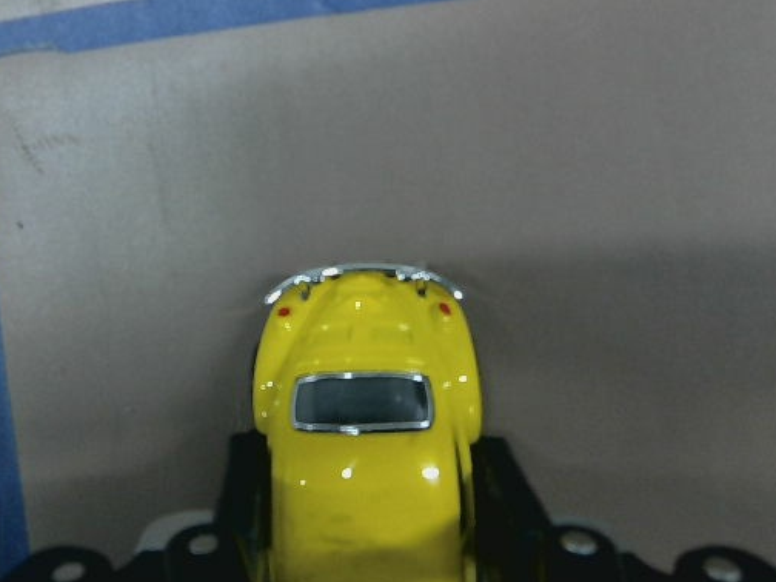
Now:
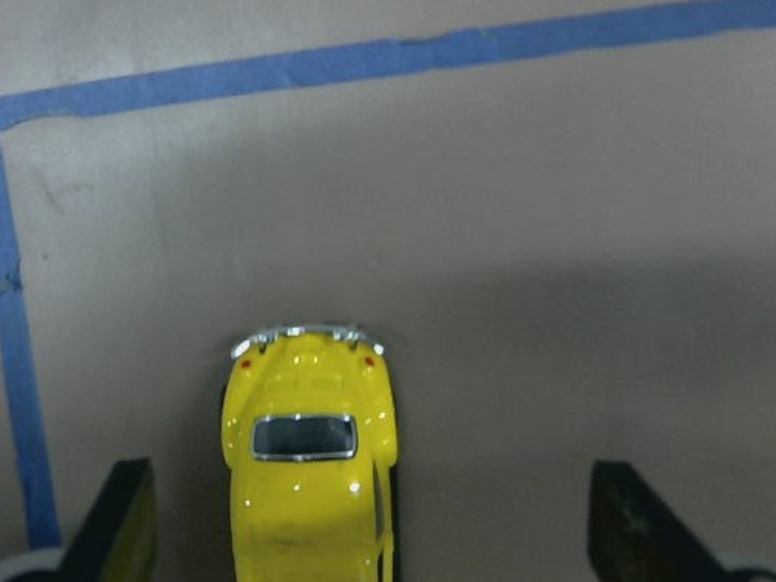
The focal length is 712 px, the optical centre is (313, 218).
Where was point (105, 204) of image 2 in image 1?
[92, 160]
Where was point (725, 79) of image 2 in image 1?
out of view
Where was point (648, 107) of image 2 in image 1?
out of view
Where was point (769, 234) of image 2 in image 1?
out of view
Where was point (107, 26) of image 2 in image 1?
out of view
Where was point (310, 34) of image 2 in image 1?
out of view
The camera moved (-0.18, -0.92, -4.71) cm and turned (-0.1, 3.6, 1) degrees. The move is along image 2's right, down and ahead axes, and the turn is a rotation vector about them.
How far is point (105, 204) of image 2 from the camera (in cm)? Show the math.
In image 1: (92, 160)
Lens distortion: small
Without the rotation = (92, 160) rotated by (0.1, -3.6, -1) degrees = (41, 162)
Disparity in x = 41 - 105 = -64 px
Pixels from centre = 41 - 313 = -272 px
Depth = (focal length · move right - pixels from centre · move ahead) / disparity = (712 · (-0.18) - (-272) · (-4.71)) / (-64) = (-128.16 - 1281.12) / (-64) = -1409.28 / (-64) = 22.0 cm
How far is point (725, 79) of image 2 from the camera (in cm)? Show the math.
In image 1: out of view, so can't triangulate
Depth ≈ 20.7 cm
